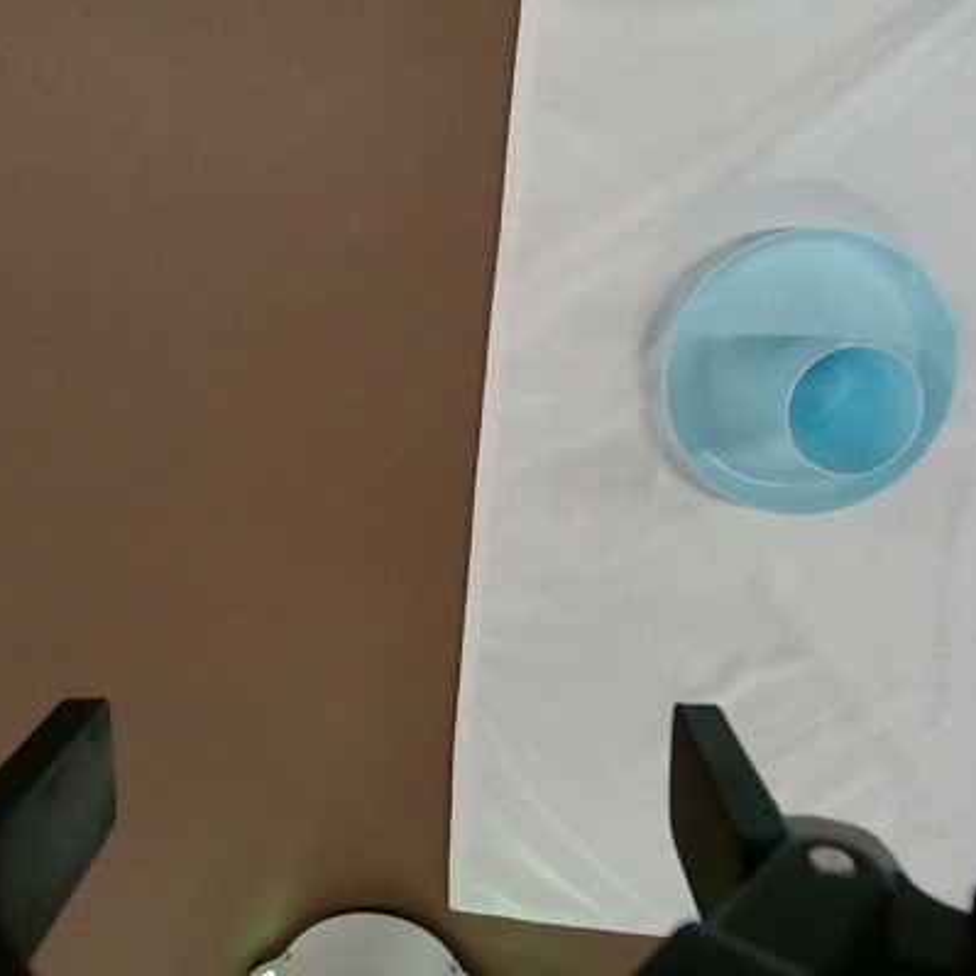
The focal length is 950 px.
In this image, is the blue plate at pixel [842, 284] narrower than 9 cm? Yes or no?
No
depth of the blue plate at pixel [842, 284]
That's 594 mm.
